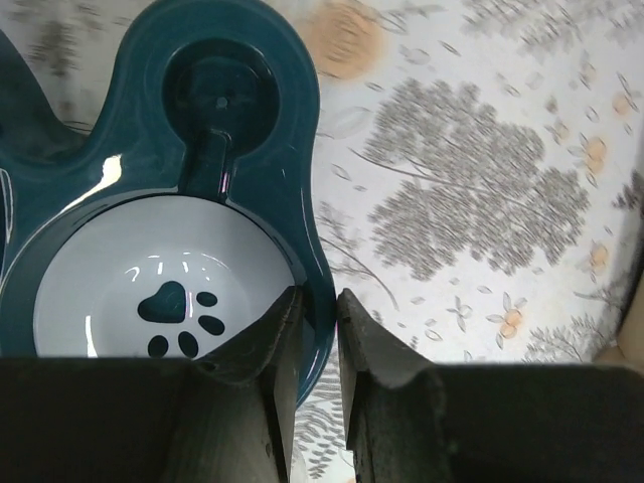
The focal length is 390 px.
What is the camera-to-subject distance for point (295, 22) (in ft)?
0.482

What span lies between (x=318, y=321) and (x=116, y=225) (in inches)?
2.97

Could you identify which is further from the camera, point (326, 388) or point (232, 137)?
point (326, 388)

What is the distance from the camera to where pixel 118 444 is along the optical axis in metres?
0.030

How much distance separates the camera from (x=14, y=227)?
0.364ft

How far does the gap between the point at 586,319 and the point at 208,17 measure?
24.5 cm

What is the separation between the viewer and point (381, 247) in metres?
0.181

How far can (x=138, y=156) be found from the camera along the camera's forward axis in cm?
11.5

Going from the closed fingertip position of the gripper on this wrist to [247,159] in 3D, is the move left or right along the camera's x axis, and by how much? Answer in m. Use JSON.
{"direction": "left", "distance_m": 0.022}

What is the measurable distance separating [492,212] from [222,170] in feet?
0.436

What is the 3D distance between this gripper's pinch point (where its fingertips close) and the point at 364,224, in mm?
44

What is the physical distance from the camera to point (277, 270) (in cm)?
14.3

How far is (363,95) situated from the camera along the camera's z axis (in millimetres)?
160

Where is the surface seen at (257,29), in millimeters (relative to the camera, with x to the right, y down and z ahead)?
(-19, -62, 111)

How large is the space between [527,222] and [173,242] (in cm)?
16.8

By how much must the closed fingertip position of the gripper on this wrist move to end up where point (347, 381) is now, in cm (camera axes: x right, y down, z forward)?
(0.9, 2.0, -3.7)

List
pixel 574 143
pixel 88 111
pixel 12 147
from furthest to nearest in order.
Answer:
pixel 574 143 → pixel 88 111 → pixel 12 147

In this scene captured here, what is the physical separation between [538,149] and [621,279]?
102 mm

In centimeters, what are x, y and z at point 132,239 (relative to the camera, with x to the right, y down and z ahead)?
(-6.3, -0.2, 12.9)

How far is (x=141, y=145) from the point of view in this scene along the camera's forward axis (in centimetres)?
11.4

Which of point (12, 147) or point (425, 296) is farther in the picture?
point (425, 296)

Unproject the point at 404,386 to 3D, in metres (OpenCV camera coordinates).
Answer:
(0.009, 0.015, 0.042)

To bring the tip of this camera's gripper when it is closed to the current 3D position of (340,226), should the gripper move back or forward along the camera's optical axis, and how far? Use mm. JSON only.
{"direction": "forward", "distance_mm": 24}

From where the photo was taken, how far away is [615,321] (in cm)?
23.3

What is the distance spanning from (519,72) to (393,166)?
2.82 inches

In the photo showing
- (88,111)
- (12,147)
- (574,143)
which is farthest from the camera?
(574,143)

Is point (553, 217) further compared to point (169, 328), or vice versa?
point (553, 217)
